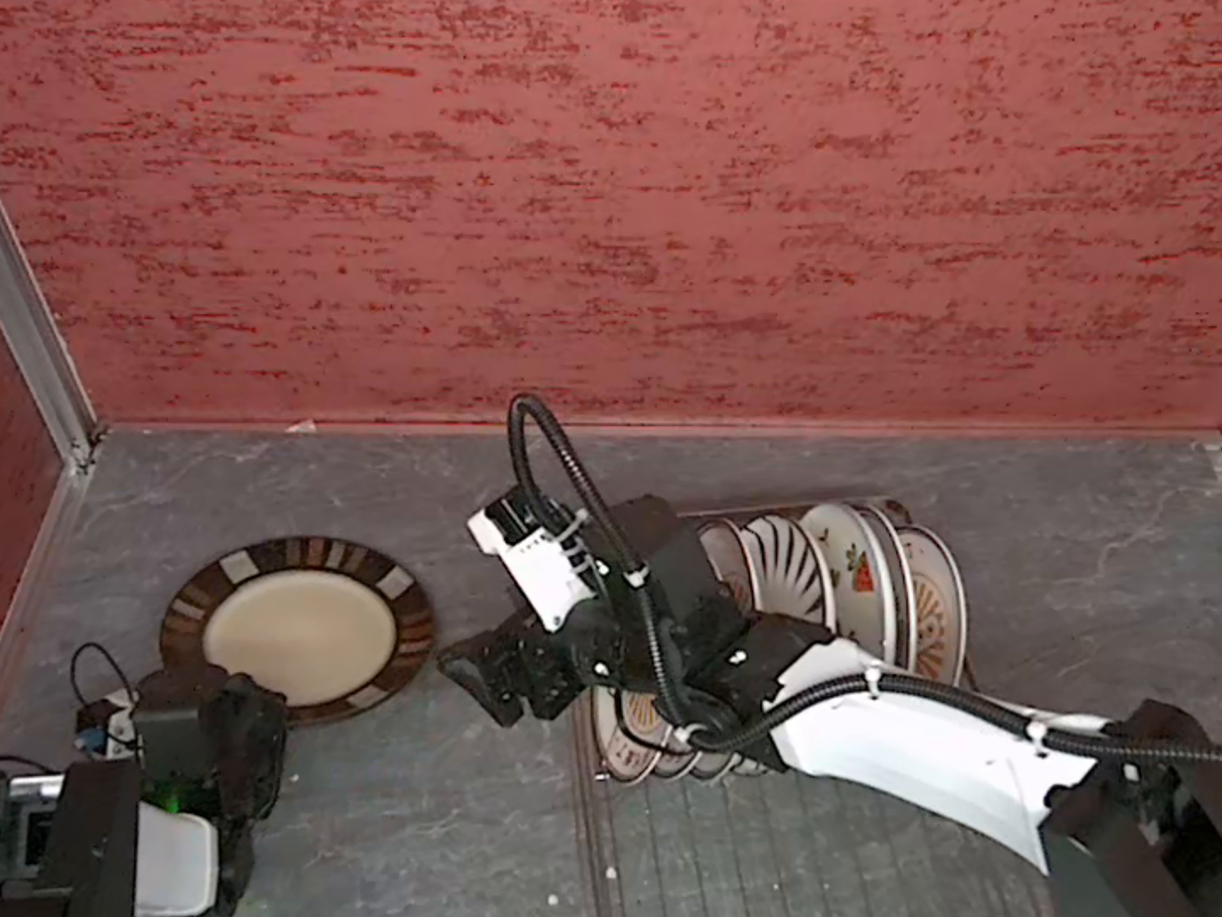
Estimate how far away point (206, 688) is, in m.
0.788
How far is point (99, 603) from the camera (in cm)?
110.7
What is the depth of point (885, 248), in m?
1.110
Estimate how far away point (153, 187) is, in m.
1.064
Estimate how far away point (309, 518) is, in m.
1.185
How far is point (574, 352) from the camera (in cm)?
119.7
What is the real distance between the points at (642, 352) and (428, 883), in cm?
55.1
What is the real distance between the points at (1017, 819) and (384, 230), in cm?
77.4
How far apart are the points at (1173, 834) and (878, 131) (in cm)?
65.3
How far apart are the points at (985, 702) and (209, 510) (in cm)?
82.9
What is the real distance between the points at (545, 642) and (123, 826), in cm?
32.0
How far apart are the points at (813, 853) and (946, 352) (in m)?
0.532
